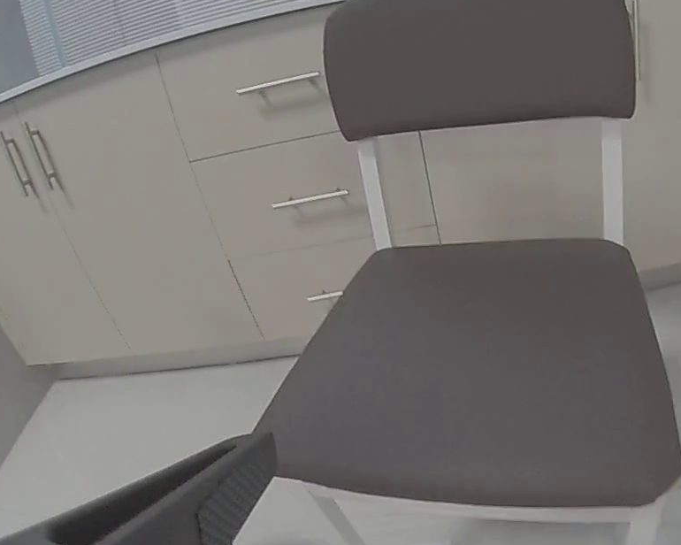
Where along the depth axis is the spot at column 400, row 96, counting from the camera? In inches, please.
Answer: 21.7
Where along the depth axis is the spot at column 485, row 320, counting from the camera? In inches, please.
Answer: 18.5
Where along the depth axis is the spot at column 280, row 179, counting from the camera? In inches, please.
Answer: 35.0
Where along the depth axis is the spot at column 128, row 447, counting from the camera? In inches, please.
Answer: 43.3
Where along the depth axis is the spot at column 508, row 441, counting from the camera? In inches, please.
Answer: 13.1
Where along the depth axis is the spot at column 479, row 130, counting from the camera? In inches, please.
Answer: 30.8
